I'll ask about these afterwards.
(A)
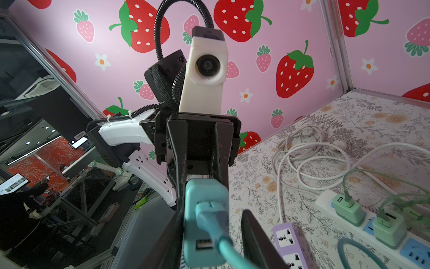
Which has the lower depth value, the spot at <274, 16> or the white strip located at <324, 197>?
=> The white strip located at <324, 197>.
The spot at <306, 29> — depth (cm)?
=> Roughly 61.9 cm.
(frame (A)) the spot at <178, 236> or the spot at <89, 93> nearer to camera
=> The spot at <178, 236>.
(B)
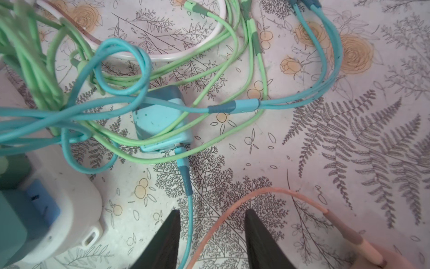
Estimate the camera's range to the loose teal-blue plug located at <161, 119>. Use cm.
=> Roughly 12.1 cm.
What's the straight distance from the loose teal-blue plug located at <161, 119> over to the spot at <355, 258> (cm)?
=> Roughly 17.9 cm.
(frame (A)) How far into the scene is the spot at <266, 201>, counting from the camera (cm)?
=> Roughly 49.6 cm.
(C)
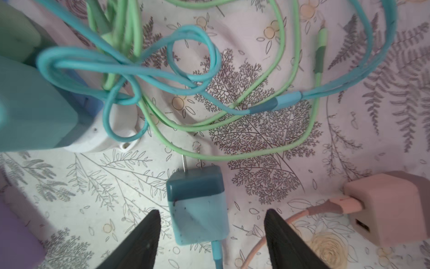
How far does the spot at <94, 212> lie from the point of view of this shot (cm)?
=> Roughly 13.3 cm.
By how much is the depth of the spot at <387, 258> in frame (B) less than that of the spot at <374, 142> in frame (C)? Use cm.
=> 3.4 cm.
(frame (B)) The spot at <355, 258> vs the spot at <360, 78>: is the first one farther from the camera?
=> No.
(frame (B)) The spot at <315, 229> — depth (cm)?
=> Roughly 12.5 cm.
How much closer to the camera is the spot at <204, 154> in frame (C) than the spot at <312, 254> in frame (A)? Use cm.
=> 20.7 cm.
